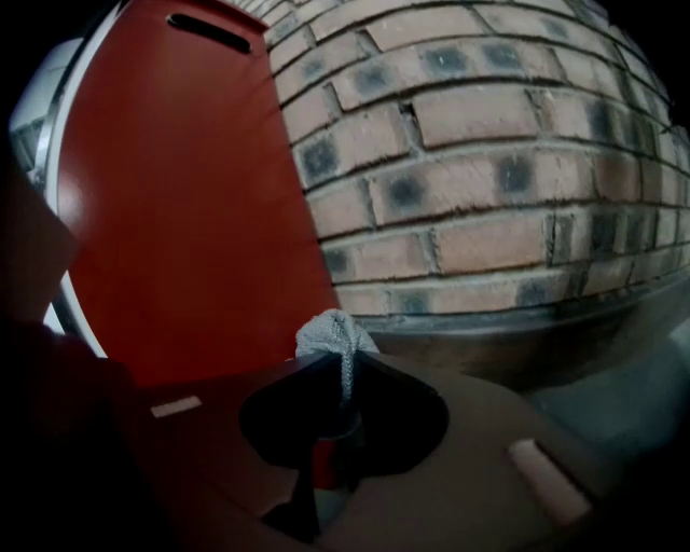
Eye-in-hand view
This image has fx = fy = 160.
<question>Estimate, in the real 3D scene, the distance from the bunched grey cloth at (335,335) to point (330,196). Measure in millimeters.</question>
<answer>About 140 mm.</answer>
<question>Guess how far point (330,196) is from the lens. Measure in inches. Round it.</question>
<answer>The depth is 7 in.</answer>
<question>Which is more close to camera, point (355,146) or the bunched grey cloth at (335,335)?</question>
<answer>Going with the bunched grey cloth at (335,335).</answer>
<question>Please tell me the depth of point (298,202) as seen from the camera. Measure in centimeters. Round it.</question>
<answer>Depth: 17 cm.</answer>
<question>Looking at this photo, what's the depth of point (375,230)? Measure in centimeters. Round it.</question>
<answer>Roughly 16 cm.</answer>
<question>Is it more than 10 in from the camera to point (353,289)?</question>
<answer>No</answer>
